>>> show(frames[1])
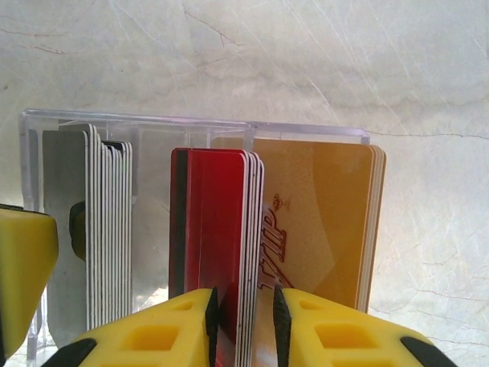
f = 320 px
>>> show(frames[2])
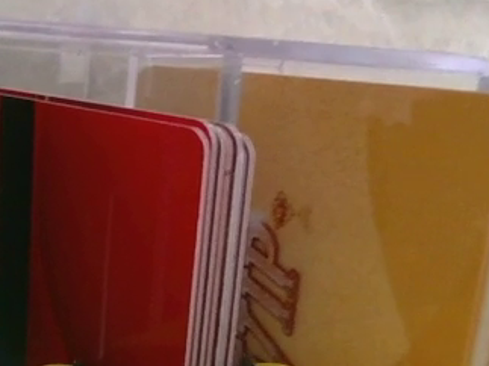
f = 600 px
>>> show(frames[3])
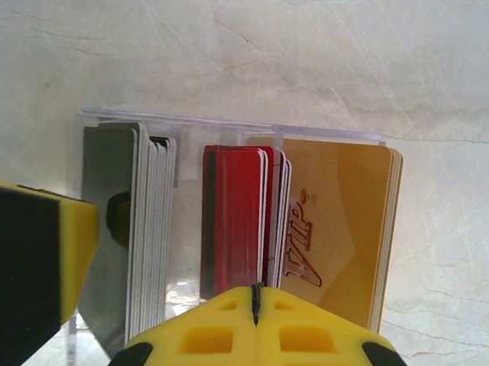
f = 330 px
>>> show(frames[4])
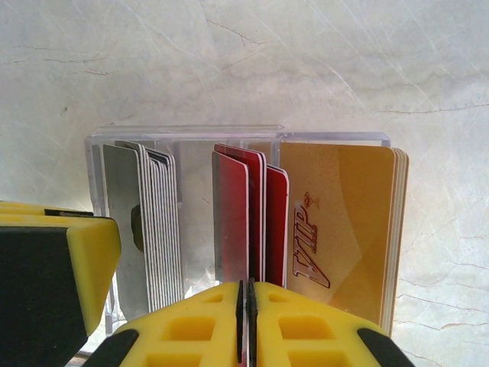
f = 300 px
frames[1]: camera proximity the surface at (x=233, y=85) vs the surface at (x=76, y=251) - the surface at (x=76, y=251)
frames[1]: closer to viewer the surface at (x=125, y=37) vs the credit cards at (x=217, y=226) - the credit cards at (x=217, y=226)
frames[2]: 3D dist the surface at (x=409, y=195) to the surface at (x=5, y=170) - 59 millimetres
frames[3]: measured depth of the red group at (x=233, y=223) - 108 millimetres
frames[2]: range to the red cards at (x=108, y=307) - 84 millimetres
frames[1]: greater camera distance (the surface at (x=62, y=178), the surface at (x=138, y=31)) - the surface at (x=138, y=31)
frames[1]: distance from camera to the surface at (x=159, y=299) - 151 millimetres
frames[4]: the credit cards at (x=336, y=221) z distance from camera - 96 millimetres
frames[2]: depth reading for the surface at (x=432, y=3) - 148 millimetres
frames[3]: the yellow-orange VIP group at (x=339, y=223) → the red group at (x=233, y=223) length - 34 millimetres
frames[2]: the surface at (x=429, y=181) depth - 80 millimetres
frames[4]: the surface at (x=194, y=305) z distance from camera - 73 millimetres
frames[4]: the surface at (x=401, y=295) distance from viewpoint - 171 millimetres
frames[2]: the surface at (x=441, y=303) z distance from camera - 81 millimetres
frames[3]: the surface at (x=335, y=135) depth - 170 millimetres
